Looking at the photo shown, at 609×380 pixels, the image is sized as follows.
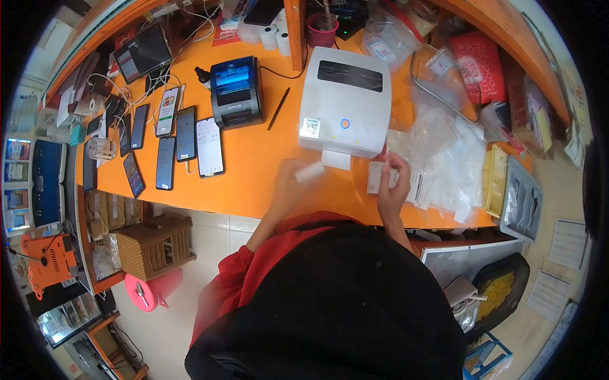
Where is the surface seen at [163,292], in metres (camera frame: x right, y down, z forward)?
(-0.994, 0.756, 1.011)

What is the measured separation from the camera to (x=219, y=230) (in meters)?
1.315

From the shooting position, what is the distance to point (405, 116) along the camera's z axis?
0.475 metres

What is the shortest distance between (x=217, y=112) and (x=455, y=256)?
81.4 centimetres

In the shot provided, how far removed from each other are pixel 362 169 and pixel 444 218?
30.7 centimetres

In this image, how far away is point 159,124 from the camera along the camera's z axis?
49.0cm

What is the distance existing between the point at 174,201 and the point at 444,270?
34.27 inches

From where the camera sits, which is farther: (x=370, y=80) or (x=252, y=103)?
(x=252, y=103)

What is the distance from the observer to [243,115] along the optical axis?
0.452 metres

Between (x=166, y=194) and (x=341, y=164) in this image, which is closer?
(x=341, y=164)

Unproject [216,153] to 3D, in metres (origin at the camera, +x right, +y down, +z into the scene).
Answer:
(-0.225, -0.094, 0.492)

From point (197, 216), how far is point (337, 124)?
1.294 metres

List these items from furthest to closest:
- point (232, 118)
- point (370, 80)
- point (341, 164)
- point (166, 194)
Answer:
point (166, 194), point (232, 118), point (341, 164), point (370, 80)

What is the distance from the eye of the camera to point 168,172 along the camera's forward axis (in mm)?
497

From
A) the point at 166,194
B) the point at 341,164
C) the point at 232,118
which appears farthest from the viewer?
the point at 166,194

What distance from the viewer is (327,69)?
32.4 cm

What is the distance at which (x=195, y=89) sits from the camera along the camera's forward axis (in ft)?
1.639

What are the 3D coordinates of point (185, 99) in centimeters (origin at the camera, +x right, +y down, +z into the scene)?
(-36.4, -28.2, 49.7)

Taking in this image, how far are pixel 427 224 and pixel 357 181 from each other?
0.254 metres

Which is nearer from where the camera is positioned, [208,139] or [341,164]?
[341,164]

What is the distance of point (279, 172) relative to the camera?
16.19 inches

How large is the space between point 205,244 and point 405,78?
151.8 centimetres

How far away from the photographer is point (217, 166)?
19.41 inches
